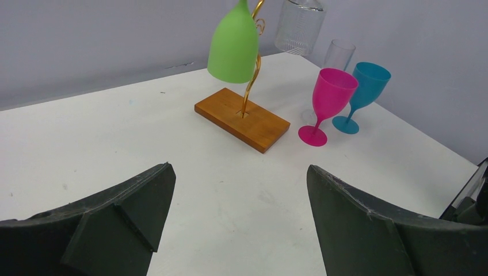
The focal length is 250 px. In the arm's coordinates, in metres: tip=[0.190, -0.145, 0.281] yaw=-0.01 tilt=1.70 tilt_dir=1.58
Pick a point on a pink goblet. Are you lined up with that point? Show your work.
Pink goblet: pixel (331, 86)
Spot straight below the gripper: below the image
Gap right in the image ≈ 0.185 m
Gap up in the image ≈ 0.336 m
Image right, in the arm's axes = (cos(yaw), sin(yaw)) = (cos(-0.01), sin(-0.01)) = (1.000, -0.010)
Image up, in the arm's axes = (-sin(yaw), cos(yaw)) = (0.010, 1.000)
Move = gap right × image right + gap up × image up = 0.185 × (1.000, -0.010) + 0.336 × (0.010, 1.000) = (0.188, 0.334) m
Goal = tip + move = (0.190, -0.145) + (0.188, 0.334) = (0.378, 0.189) m
Distance to move = √(0.188² + 0.334²) = 0.383 m
Lined up (within 0.02 m)? 0.383 ≥ 0.02, so no
